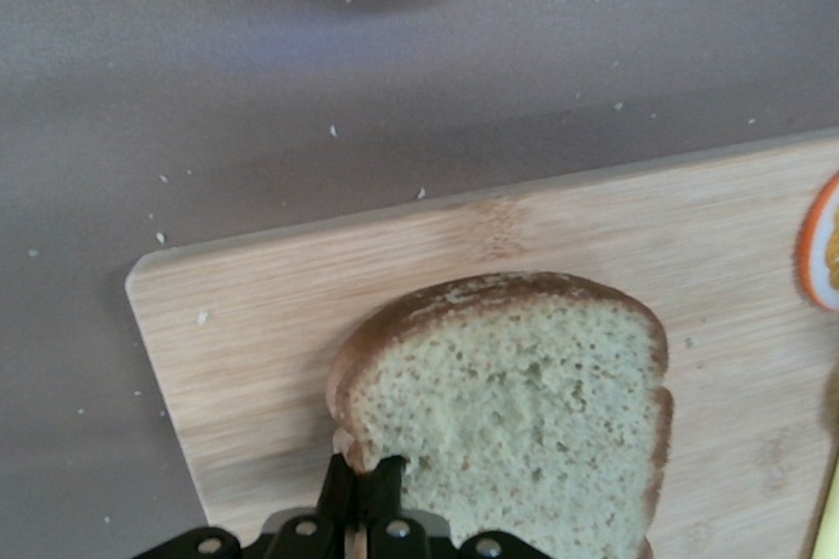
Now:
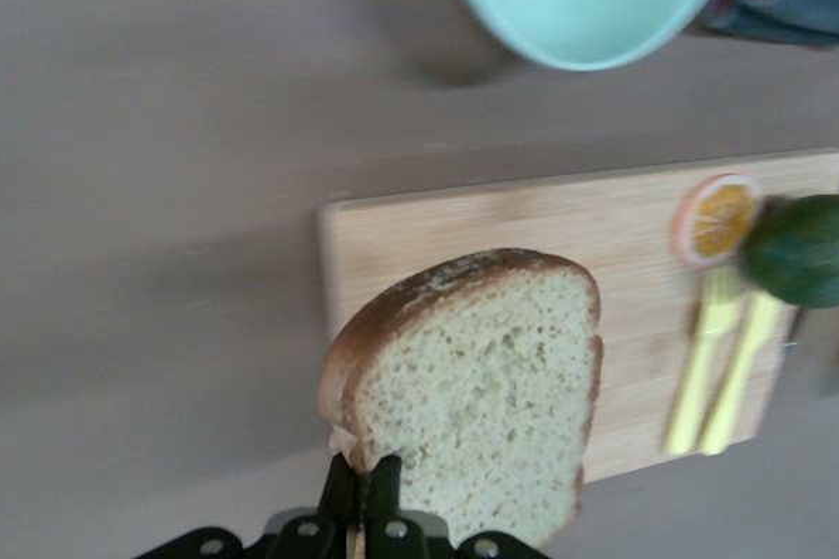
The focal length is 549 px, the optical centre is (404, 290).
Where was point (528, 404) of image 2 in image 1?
moved
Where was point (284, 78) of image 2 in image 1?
[0, 9]
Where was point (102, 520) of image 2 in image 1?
out of view
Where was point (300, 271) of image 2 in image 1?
[118, 381]
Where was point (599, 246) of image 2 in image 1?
[668, 291]
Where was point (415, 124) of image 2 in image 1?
[295, 92]
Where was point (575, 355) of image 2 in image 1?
moved
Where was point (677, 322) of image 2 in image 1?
[810, 407]
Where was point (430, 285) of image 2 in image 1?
moved
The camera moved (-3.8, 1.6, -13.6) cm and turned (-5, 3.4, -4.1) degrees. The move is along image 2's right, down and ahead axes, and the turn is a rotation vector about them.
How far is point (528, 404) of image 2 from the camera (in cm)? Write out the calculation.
Match in image 1: it moved, so can't triangulate
Depth by eye ≈ 17.7 cm
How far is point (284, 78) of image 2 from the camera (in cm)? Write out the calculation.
Match in image 1: (0, 9)
Lens distortion: small
Corrected for the turn = (0, 9) rotated by (5, -3.4, 4.1) degrees = (-51, -103)
Shift in x = -51 - 284 = -335 px
Pixels from centre = -51 - 404 = -455 px
Depth = (focal length * move right - pixels from centre * move ahead) / shift = (549 * (-3.8) - (-455) * (-13.6)) / (-335) = (-2086.2 - 6188) / (-335) = -8274.2 / (-335) = 24.7 cm
